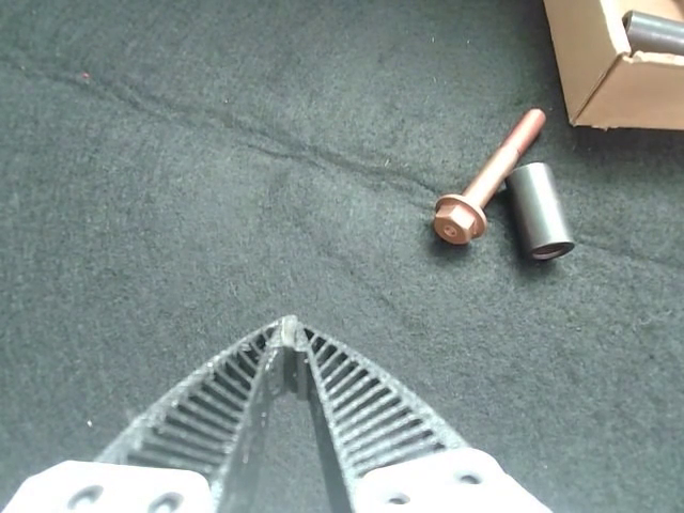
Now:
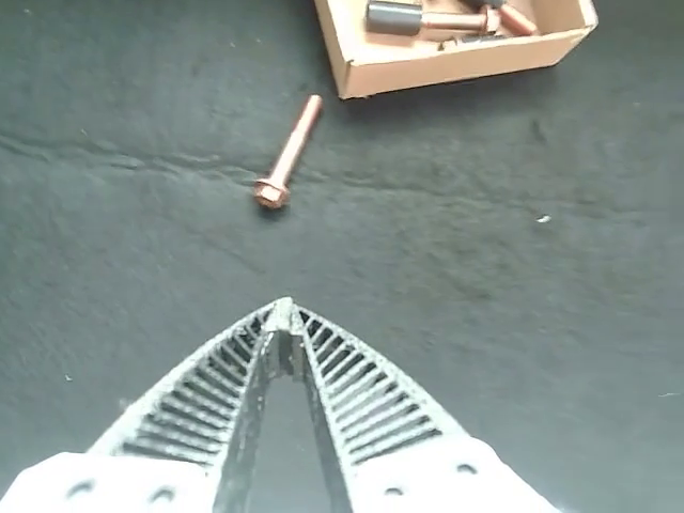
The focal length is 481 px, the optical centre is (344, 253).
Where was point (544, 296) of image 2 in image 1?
out of view
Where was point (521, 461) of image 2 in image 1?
out of view
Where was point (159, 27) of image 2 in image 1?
[347, 9]
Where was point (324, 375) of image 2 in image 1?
on the gripper
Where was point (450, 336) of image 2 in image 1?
out of view
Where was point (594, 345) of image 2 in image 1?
out of view
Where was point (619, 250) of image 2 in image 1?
out of view
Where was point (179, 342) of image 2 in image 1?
hidden
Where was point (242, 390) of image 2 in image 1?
on the gripper
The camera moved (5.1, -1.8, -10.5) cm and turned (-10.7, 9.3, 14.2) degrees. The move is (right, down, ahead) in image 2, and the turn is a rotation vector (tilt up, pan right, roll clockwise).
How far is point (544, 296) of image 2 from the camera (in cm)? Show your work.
In image 1: out of view, so can't triangulate
Estimated depth: about 28.5 cm
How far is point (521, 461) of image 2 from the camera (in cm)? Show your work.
In image 1: out of view, so can't triangulate
Estimated depth: about 25.5 cm
